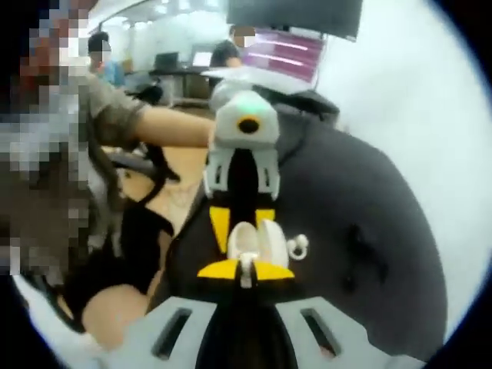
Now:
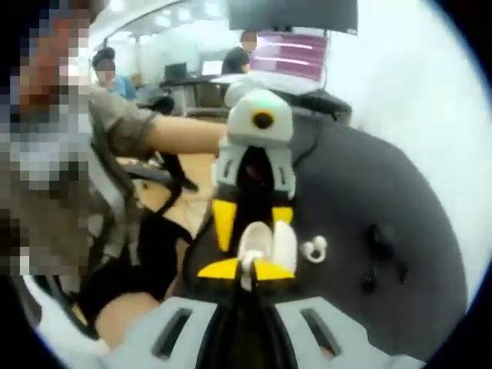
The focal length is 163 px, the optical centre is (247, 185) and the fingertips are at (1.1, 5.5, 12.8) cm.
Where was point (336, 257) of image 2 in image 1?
[317, 255]
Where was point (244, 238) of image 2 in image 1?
[233, 238]
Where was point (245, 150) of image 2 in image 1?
[232, 153]
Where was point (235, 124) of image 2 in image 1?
[222, 128]
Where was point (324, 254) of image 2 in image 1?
[305, 252]
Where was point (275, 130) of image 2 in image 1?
[261, 134]
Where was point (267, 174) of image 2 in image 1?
[252, 175]
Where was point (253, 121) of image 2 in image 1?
[239, 126]
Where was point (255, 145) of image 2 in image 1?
[242, 148]
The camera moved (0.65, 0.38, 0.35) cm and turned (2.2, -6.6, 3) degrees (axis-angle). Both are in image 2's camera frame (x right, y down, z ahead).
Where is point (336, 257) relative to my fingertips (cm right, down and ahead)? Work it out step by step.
Match in image 1: (317, 255)
Lens distortion: too large to triangulate
Depth by eye ≈ 16.0 cm
Right of the camera ≈ 10.7 cm
Down from the camera ≈ 8.7 cm
From the fingertips = (right, down, depth) − fingertips = (10.7, 8.7, 16.0) − (1.1, 5.5, 12.8) = (9.6, 3.2, 3.2) cm
Is that point where the fingertips would close? no
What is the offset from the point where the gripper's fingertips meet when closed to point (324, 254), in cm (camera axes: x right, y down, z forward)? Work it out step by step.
Match in image 1: (305, 252)
Lens distortion: too large to triangulate
Depth by eye ≈ 15.5 cm
Right of the camera ≈ 8.6 cm
Down from the camera ≈ 7.8 cm
From the fingertips = (right, down, depth) − fingertips = (8.6, 7.8, 15.5) − (1.1, 5.5, 12.8) = (7.5, 2.3, 2.7) cm
Is that point where the fingertips would close? no
